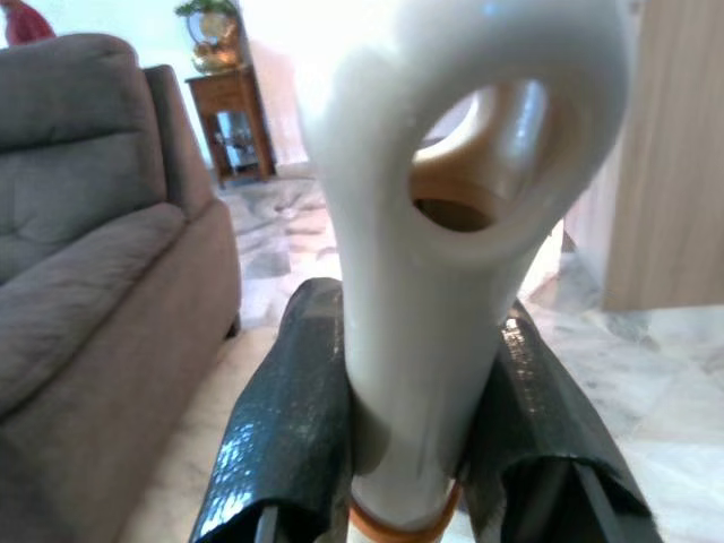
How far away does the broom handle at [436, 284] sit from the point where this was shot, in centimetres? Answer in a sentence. The distance between the camera and the broom handle at [436, 284] comes out to 5.7 centimeters.
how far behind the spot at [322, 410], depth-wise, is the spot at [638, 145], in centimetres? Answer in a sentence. The offset in depth of the spot at [638, 145] relative to the spot at [322, 410] is 99.0 centimeters.
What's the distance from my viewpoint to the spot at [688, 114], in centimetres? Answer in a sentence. The distance between the camera and the spot at [688, 114] comes out to 100.5 centimeters.
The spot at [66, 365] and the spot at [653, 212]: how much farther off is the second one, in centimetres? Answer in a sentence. From the camera, the spot at [653, 212] is more distant than the spot at [66, 365] by 33.4 centimeters.
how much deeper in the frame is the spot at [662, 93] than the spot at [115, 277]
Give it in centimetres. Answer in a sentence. The front-to-back separation from the spot at [115, 277] back to the spot at [662, 93] is 13.4 centimeters.
